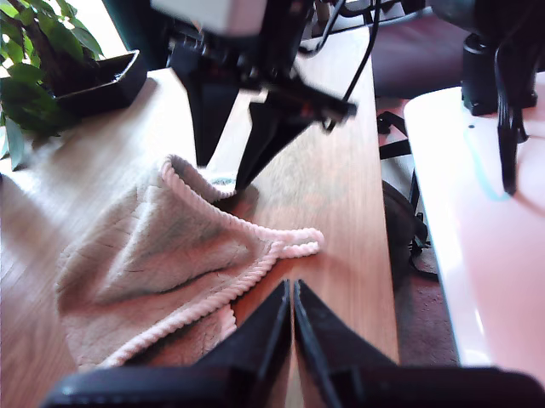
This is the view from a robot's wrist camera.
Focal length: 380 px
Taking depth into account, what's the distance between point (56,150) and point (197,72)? 38.2 centimetres
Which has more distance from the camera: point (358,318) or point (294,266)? Point (294,266)
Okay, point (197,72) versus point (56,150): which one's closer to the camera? Point (197,72)
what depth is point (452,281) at 25.7 centimetres
